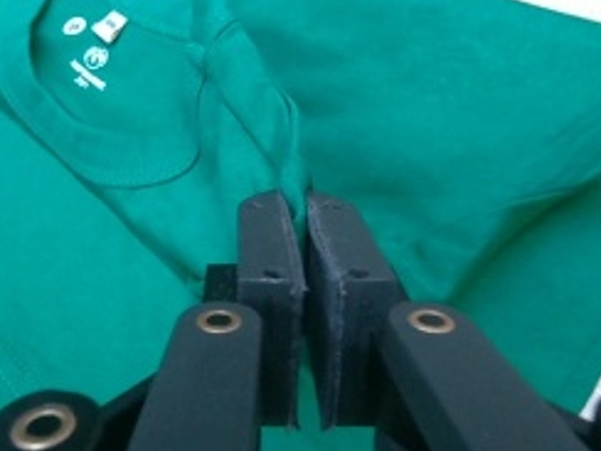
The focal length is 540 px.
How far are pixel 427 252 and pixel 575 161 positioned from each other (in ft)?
0.169

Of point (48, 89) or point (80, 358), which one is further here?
point (48, 89)

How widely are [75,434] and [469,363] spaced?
0.044 m

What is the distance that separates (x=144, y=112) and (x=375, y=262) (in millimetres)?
143

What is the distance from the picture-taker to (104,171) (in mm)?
189

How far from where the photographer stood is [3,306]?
0.570ft

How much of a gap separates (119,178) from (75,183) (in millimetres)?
20

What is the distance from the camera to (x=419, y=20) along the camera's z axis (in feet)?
0.629

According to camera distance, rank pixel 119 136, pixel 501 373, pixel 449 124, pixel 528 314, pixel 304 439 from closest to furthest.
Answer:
pixel 501 373 < pixel 304 439 < pixel 528 314 < pixel 449 124 < pixel 119 136

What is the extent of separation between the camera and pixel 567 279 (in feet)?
0.518

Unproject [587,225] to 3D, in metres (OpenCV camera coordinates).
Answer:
(0.082, 0.000, 0.164)

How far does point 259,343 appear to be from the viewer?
68 mm

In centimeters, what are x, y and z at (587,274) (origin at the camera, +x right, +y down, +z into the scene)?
(7.9, 1.3, 15.8)

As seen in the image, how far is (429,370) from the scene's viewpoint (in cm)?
6.3

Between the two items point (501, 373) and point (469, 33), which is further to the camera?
point (469, 33)

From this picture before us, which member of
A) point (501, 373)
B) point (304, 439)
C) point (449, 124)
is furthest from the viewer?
point (449, 124)

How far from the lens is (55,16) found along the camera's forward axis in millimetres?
222

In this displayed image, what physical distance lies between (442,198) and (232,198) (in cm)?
6.4

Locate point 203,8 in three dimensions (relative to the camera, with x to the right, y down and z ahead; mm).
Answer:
(-39, -87, 206)

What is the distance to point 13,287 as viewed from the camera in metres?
0.176

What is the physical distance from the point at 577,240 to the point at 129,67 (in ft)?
0.556

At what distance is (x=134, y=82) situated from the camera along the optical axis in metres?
0.205

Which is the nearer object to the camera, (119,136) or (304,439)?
(304,439)
